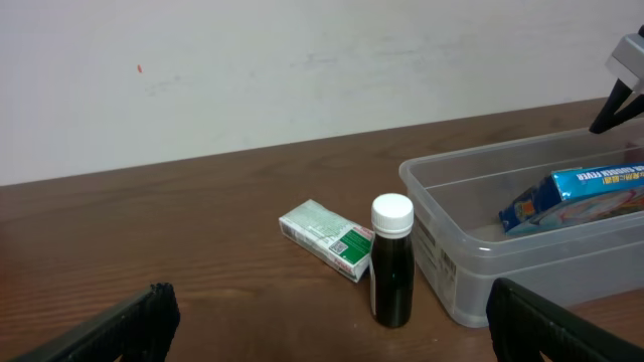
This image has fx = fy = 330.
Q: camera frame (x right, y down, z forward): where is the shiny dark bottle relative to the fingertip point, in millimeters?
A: 51, 37, 148
